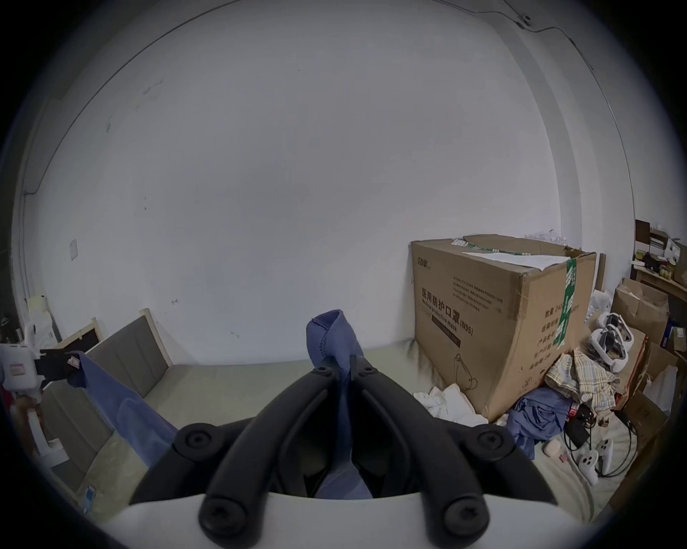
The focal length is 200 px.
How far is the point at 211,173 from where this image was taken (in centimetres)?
74.8

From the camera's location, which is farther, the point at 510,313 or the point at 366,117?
the point at 366,117

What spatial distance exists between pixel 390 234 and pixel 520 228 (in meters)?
0.887

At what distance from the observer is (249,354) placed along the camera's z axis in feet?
3.175

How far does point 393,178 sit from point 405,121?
31.2cm

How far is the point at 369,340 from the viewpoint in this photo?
3.282 feet

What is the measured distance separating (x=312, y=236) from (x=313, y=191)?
7.62 inches

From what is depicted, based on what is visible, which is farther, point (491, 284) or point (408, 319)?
point (408, 319)

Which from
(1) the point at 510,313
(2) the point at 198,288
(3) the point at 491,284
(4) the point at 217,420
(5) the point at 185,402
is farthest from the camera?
(2) the point at 198,288

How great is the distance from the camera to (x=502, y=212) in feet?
2.929

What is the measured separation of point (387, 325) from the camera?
39.00 inches

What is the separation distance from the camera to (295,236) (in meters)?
0.854

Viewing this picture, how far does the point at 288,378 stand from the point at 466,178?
1292 millimetres

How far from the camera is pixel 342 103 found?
28.24 inches

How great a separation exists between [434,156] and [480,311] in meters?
0.752

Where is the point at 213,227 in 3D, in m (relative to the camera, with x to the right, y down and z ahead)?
(-0.606, -0.225, 0.809)

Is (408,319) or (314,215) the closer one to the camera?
(314,215)

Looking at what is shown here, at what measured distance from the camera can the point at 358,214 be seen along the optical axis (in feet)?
2.801

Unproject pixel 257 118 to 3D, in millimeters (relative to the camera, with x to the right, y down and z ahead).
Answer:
(-398, -728, 704)

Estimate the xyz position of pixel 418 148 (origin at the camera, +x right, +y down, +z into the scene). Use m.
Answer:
(0.348, -0.589, 0.790)

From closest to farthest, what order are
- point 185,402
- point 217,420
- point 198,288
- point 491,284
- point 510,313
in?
point 510,313
point 491,284
point 217,420
point 185,402
point 198,288

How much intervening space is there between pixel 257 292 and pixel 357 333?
1.708 feet

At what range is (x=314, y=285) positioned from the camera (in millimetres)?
912
